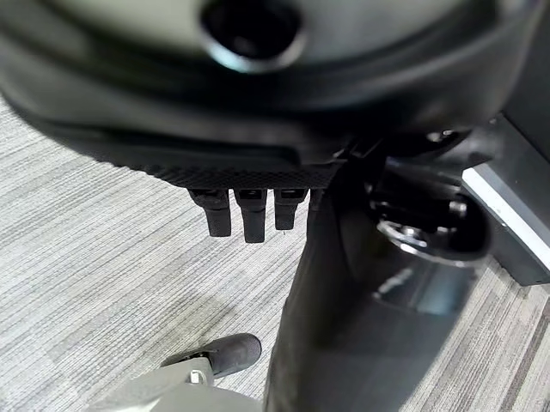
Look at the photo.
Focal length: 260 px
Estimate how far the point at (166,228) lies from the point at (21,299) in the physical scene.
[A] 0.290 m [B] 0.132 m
A

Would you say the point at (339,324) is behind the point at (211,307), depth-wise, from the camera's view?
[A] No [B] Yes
A

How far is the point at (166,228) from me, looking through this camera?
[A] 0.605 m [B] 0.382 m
A

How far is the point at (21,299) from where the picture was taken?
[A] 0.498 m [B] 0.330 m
A

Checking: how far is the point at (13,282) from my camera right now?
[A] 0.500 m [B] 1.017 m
A

